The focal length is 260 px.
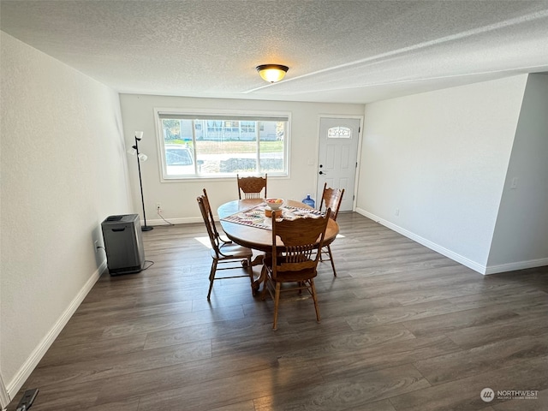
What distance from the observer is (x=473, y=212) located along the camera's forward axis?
3.17 metres

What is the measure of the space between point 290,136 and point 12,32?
3882 millimetres

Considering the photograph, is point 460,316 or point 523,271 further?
point 523,271

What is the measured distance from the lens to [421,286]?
2822 mm

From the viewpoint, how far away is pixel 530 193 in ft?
9.68

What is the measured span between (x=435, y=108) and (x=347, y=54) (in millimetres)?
2311

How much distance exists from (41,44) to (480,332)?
4068mm

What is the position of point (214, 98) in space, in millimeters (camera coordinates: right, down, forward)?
(-1031, -1847, 4484)

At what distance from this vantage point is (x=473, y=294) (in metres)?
2.67

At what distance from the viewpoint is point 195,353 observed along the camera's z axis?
75.8 inches

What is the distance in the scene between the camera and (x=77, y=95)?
106 inches

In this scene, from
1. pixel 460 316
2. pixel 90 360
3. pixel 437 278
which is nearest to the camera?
pixel 90 360

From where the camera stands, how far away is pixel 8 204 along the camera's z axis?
5.35ft

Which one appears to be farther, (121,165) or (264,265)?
(121,165)

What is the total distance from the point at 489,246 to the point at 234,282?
2970 millimetres

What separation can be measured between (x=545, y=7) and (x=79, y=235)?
3648 millimetres

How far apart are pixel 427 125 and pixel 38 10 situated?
13.7ft

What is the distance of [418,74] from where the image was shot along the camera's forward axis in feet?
8.74

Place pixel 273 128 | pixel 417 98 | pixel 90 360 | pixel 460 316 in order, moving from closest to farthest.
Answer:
pixel 90 360 → pixel 460 316 → pixel 417 98 → pixel 273 128

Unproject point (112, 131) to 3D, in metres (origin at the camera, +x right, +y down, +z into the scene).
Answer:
(-2.33, -1.07, 3.73)

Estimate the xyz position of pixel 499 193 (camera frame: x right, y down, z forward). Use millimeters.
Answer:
(2496, -128, 2863)

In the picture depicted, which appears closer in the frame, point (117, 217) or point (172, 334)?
point (172, 334)

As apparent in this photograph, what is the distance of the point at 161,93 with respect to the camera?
408 cm
